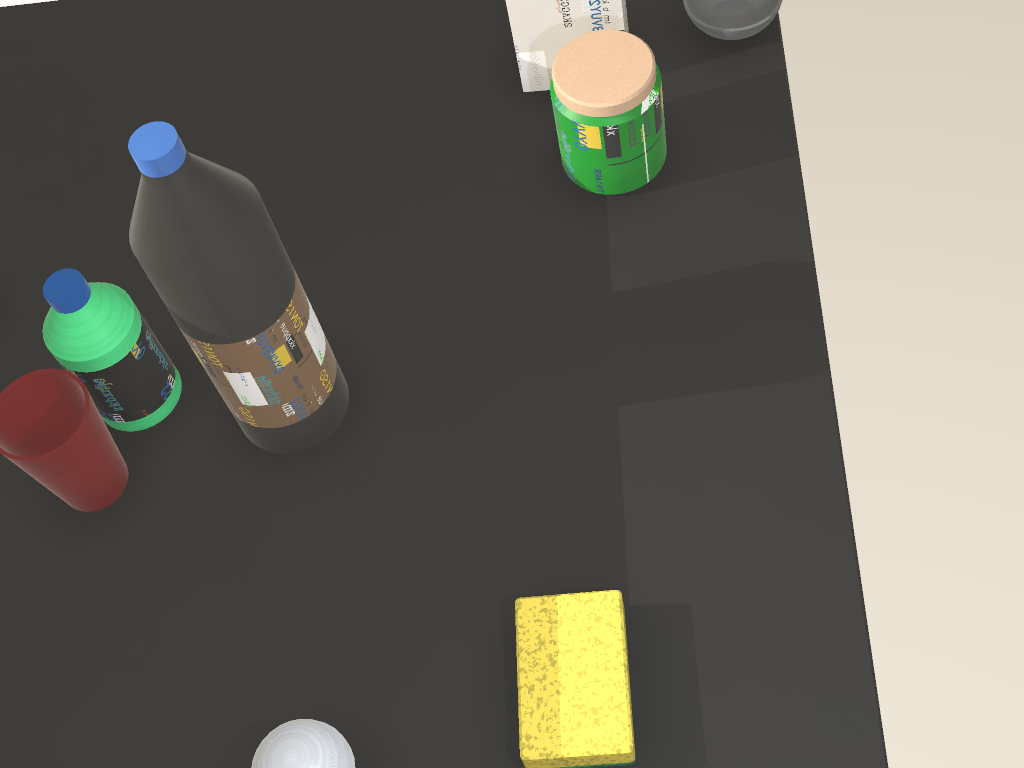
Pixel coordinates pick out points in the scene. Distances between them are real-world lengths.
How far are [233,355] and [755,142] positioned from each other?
0.48m

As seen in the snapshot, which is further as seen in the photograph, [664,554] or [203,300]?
[664,554]

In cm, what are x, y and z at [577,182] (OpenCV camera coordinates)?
(5.3, -16.4, 117.9)

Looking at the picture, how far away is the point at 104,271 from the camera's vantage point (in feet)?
3.98

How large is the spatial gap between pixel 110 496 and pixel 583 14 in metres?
0.53

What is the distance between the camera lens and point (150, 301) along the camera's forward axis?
1.19 meters

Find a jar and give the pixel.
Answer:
(609,111)

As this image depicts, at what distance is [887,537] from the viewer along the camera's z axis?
1.79 metres

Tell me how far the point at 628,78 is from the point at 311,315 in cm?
30.4

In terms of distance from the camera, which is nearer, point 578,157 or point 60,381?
point 60,381

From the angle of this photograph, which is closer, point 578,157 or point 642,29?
point 578,157

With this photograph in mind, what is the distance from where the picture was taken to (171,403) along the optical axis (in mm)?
1128

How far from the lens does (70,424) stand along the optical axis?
1087mm

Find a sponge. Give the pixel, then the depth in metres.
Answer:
(574, 681), 0.941 metres

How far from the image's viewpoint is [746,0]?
126.4 centimetres

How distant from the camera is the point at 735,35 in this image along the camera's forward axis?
1.22 metres

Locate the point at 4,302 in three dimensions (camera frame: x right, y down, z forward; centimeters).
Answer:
(-42.5, -6.8, 121.2)

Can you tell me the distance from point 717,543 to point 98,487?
45.4 cm

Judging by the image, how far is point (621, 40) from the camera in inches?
44.02
